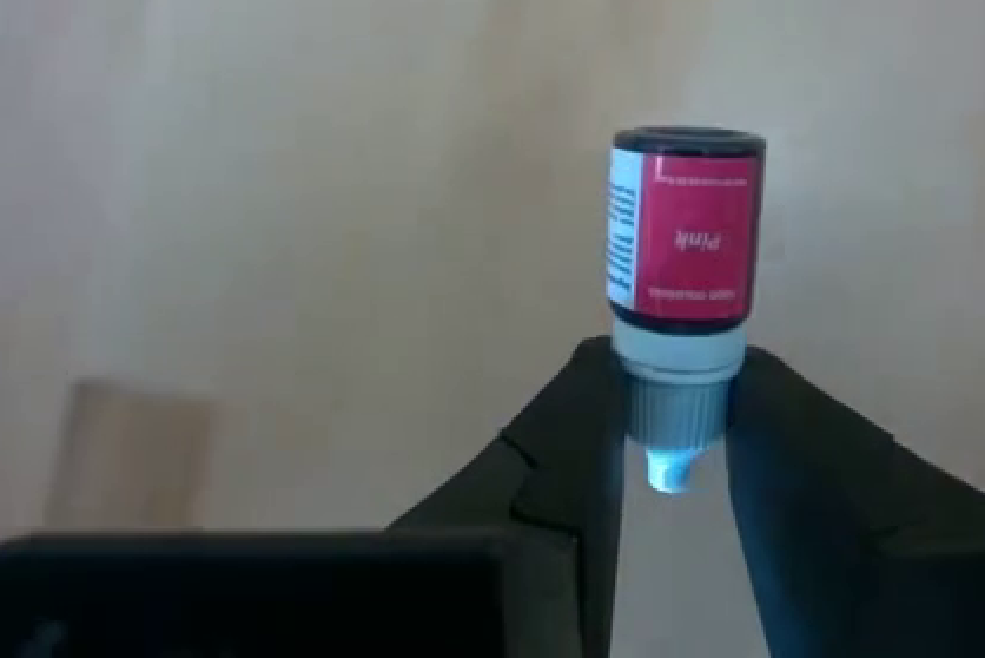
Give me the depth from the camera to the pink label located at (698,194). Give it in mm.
Approx. 88 mm
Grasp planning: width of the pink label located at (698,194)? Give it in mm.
Approx. 13 mm
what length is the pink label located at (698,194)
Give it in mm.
Approx. 19 mm
